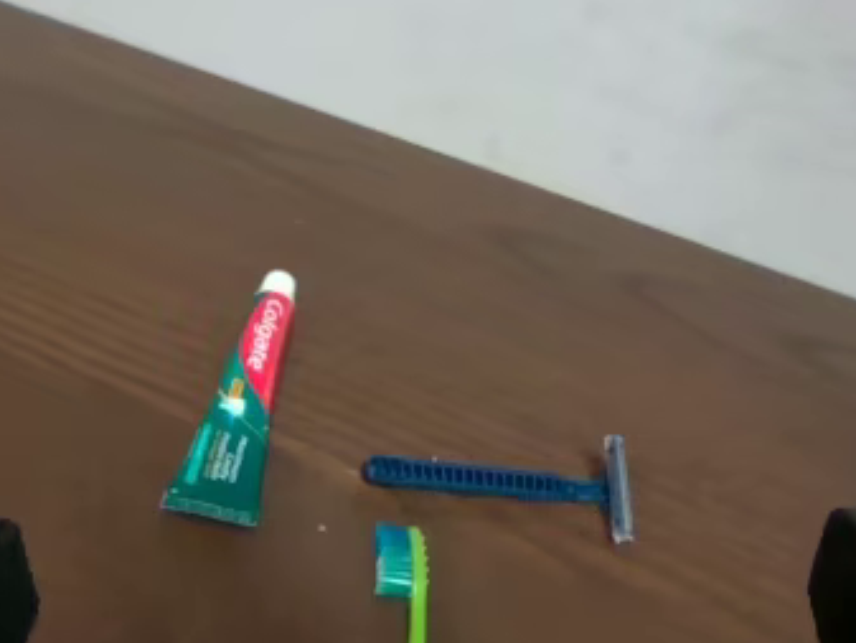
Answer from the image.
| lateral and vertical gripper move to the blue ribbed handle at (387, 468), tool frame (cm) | left by 1, then down by 15 |
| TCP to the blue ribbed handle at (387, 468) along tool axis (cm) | 19 |
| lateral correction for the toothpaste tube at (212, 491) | left |
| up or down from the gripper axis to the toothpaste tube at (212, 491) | down |
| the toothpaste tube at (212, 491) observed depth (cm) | 30 |
